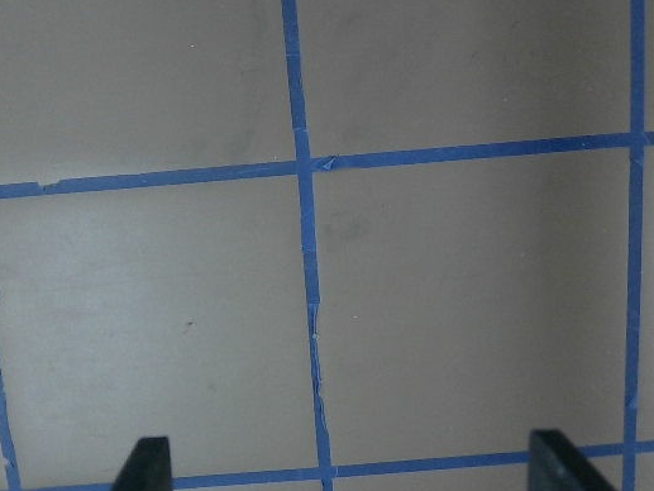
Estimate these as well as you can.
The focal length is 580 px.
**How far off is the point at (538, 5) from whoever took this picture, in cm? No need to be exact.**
Looks like 40 cm.

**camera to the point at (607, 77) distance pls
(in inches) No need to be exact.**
Depth: 16 in.

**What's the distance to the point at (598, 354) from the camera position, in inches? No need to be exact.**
About 18 in from the camera.

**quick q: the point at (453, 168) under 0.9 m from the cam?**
Yes

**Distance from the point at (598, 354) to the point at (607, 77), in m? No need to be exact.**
My estimate is 0.21 m.

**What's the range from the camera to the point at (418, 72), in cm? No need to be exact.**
The camera is 41 cm from the point at (418, 72).

